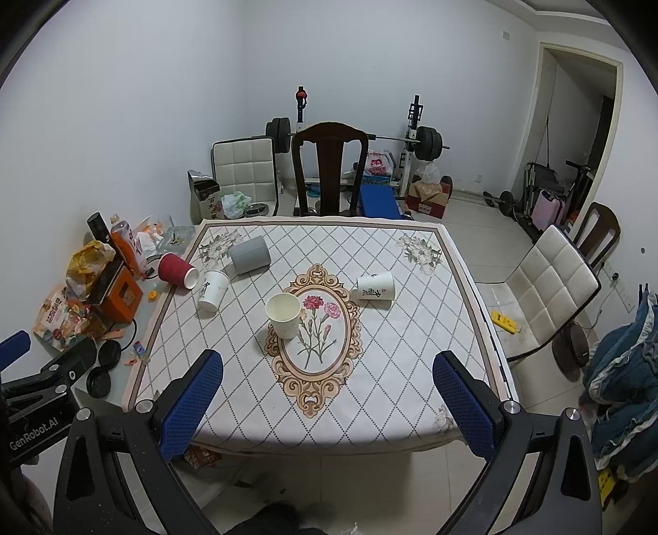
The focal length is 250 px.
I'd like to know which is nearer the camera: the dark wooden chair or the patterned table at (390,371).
Closer: the patterned table
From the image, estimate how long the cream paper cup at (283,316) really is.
Estimated 9.5 centimeters.
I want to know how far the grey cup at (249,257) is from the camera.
Somewhere near 65.0 centimeters.
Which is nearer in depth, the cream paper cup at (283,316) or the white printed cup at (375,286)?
That's the cream paper cup.
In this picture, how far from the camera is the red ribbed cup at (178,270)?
Around 61.0 centimeters.
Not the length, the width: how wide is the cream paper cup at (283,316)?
Probably around 6.7 centimeters.
